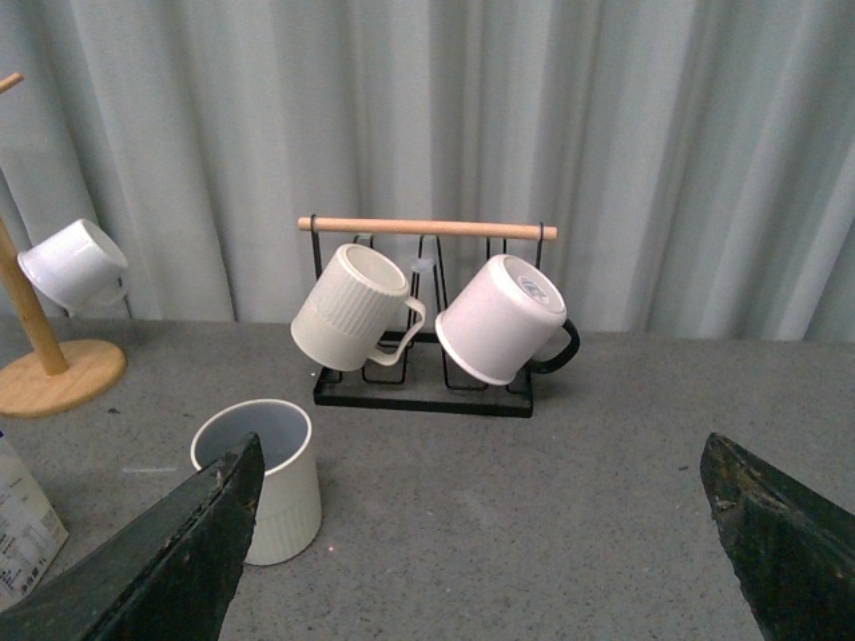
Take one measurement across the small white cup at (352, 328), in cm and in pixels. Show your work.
Real span: about 11.6 cm
Edges: (327, 367), (395, 264)
Span in the image = sqrt((395 - 327)^2 + (367 - 264)^2) = 123 px
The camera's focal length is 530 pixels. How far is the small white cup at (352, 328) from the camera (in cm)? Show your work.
Distance = focal length * real span / span in the image = 530 * 11.6 / 123 = 50.0 cm
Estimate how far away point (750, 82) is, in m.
0.56
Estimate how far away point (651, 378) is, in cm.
60.2
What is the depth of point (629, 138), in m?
0.58
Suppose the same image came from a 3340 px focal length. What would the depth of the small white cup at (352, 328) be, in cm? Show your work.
Distance = focal length * real span / span in the image = 3340 * 11.6 / 123 = 315.0 cm
